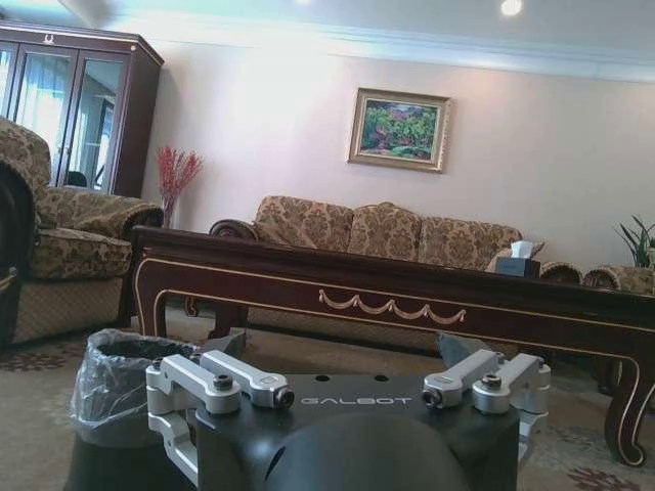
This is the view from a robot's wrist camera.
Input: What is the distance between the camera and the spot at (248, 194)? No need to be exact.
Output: It's roughly 348cm from the lens.
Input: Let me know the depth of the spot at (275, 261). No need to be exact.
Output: 126cm, roughly.
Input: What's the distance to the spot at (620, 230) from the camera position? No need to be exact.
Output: Around 318cm.
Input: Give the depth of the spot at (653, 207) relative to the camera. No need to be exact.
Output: It's about 317cm away.
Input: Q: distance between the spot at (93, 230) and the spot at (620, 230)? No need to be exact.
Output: About 371cm, straight-line.
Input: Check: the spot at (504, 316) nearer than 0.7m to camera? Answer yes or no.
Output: no
